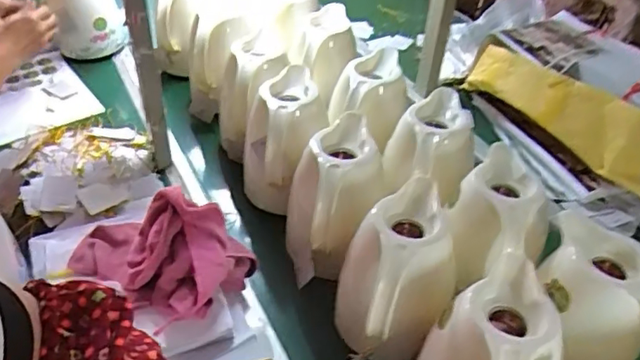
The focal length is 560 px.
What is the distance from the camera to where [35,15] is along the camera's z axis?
949mm

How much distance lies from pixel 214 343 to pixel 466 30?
0.925 m

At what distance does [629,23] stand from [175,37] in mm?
1738

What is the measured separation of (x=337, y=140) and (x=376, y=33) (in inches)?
24.31

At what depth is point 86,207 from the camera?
0.855m

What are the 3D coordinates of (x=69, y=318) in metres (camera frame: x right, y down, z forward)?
(-0.147, 0.082, 0.325)

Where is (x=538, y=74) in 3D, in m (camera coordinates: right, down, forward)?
(0.376, -0.181, 0.979)

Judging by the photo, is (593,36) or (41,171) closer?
(41,171)

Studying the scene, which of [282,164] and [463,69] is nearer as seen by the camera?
[282,164]

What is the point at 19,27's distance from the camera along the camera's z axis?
0.983 m

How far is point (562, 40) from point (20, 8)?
95.9cm

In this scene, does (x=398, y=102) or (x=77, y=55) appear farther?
(x=77, y=55)

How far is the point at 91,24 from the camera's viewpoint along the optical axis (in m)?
1.044

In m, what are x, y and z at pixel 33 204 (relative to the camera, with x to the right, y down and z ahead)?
(-0.433, 0.037, 0.835)

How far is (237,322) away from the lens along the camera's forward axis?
650mm

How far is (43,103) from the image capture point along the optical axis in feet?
3.441

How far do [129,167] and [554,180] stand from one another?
0.737 meters

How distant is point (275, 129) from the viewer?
0.808 metres

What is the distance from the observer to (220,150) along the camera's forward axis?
101.0cm

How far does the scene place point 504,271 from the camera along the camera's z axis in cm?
61.6

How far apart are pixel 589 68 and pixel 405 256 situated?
58.4cm

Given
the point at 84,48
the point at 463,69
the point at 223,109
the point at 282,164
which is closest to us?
the point at 282,164

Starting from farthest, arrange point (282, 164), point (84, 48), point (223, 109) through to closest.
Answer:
point (84, 48)
point (223, 109)
point (282, 164)
